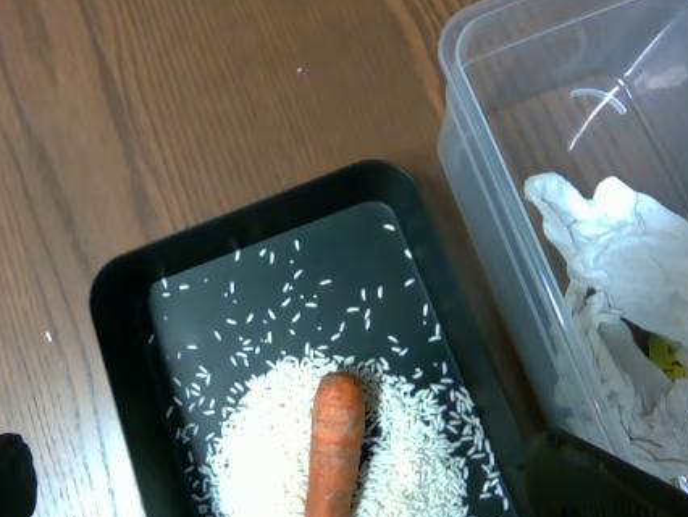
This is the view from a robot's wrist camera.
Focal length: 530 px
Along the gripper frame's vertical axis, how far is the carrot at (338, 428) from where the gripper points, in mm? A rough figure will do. 115 mm down
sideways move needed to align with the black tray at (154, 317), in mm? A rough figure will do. 73 mm to the left
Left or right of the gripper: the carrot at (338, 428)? Right
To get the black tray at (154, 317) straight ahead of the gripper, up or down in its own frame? Down
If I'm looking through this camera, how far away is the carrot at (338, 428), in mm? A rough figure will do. 266 mm
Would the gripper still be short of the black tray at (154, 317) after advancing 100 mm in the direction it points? Yep
